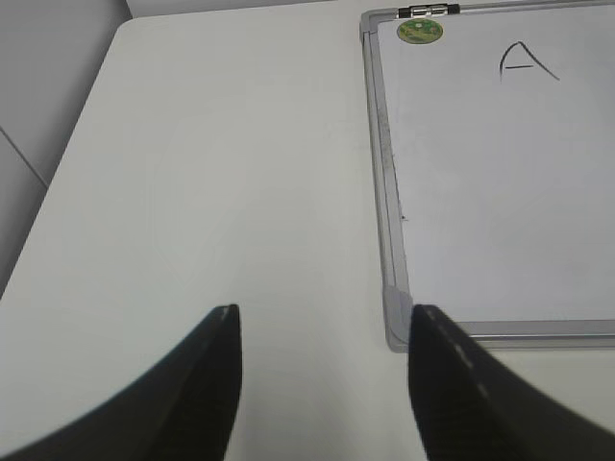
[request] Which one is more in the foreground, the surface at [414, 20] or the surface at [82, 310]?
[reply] From the camera's viewpoint, the closer of the surface at [414, 20] and the surface at [82, 310] is the surface at [82, 310].
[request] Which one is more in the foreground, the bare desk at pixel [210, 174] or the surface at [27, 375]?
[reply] From the camera's viewpoint, the closer of the bare desk at pixel [210, 174] and the surface at [27, 375] is the surface at [27, 375].
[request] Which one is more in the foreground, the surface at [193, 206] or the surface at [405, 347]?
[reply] From the camera's viewpoint, the closer of the surface at [193, 206] and the surface at [405, 347] is the surface at [405, 347].
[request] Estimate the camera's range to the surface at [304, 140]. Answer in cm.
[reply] The distance between the lens and the surface at [304, 140] is 49.6 cm.
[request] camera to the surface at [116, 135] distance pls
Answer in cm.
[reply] Seen from the camera, the surface at [116, 135] lies at a depth of 52.6 cm.
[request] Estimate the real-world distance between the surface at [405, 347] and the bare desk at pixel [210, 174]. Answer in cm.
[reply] From the surface at [405, 347] to the bare desk at pixel [210, 174] it is 25.4 cm.
